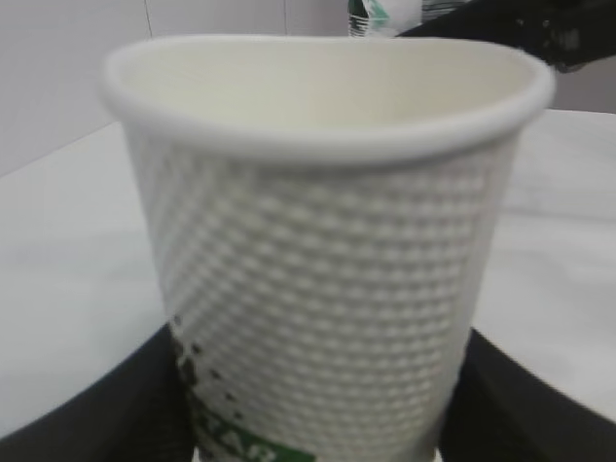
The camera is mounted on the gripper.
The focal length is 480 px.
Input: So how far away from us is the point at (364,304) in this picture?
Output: about 6.6 centimeters
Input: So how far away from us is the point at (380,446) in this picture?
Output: about 8.6 centimeters
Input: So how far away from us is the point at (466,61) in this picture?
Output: about 10.9 centimeters
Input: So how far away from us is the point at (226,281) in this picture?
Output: about 6.5 centimeters
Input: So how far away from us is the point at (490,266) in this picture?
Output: about 31.9 centimeters
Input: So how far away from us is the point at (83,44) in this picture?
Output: about 52.4 centimeters
